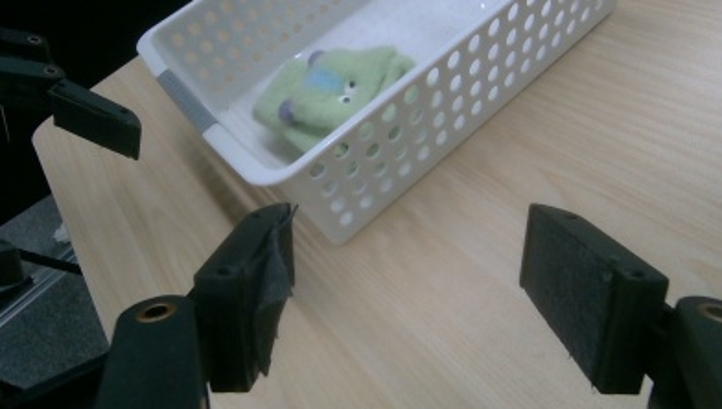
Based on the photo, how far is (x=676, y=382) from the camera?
6.3 cm

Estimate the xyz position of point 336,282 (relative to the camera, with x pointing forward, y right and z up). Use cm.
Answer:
(23.0, -1.4, -4.5)

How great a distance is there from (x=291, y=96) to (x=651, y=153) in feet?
0.700

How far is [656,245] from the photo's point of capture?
18.8 cm

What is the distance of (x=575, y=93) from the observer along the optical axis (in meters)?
0.249

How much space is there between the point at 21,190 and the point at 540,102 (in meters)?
1.783

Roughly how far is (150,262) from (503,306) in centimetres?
23.5

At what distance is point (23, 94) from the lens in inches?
7.27

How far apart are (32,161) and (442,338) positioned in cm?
171.4

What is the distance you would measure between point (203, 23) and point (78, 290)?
131.8 centimetres

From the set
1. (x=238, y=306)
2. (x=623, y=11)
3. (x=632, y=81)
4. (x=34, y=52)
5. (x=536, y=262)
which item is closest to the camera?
(x=238, y=306)

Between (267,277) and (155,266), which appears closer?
(267,277)

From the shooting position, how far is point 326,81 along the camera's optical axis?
24.9 centimetres

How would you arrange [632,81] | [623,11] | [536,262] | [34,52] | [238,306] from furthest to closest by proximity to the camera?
[623,11]
[632,81]
[34,52]
[536,262]
[238,306]

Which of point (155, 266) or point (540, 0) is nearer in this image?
point (540, 0)

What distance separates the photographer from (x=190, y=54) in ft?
1.019

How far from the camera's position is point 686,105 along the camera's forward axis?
0.726 feet

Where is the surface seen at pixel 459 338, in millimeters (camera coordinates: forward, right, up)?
(194, 48, -65)

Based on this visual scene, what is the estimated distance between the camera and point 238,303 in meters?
0.069

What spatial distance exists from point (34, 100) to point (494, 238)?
235mm

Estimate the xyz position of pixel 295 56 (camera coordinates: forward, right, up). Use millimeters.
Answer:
(365, -59, 135)

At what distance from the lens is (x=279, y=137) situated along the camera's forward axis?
0.307m

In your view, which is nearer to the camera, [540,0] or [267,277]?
[267,277]
